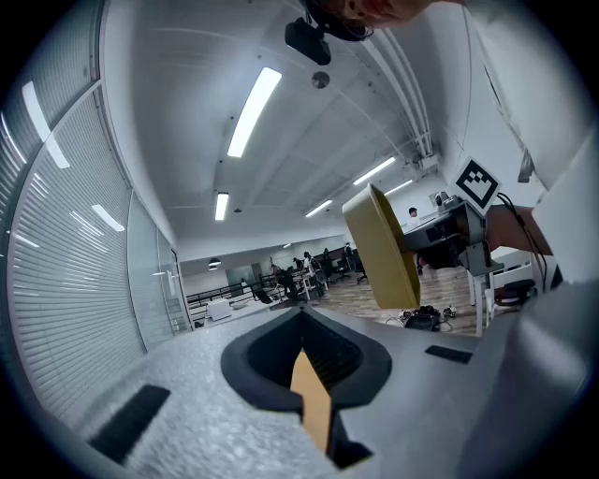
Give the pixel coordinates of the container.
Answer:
(384, 248)

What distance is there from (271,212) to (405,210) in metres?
5.904

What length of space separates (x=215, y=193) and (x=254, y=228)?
1.923m

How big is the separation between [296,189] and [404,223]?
5052 mm

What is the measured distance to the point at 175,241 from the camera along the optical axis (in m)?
3.269

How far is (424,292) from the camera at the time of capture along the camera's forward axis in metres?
2.178

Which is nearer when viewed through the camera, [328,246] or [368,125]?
[368,125]

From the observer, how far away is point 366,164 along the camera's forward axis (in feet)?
13.630

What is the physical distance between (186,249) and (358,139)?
572.1 cm

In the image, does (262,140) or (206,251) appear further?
(206,251)

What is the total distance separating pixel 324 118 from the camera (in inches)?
90.83

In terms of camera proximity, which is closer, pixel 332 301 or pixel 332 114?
pixel 332 114

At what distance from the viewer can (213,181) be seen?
3009mm

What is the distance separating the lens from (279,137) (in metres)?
2.580

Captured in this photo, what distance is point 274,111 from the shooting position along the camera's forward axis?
196.3cm

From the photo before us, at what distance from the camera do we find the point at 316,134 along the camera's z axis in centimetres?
269.7

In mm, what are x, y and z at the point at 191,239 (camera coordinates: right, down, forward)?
(-3313, 47, 3721)

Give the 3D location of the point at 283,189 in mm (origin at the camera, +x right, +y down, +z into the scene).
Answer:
(-543, -1642, 4552)
